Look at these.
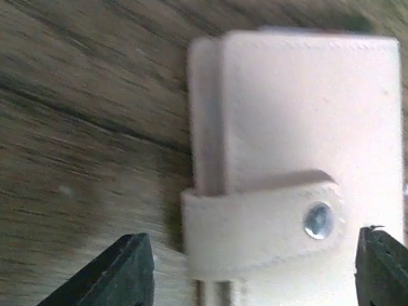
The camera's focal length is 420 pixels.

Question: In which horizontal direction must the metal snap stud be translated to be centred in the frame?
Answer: left

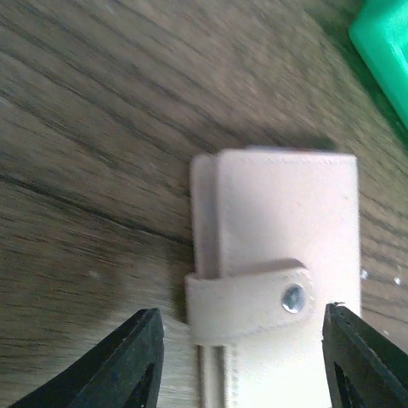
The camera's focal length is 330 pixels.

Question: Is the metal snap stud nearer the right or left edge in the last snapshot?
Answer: right

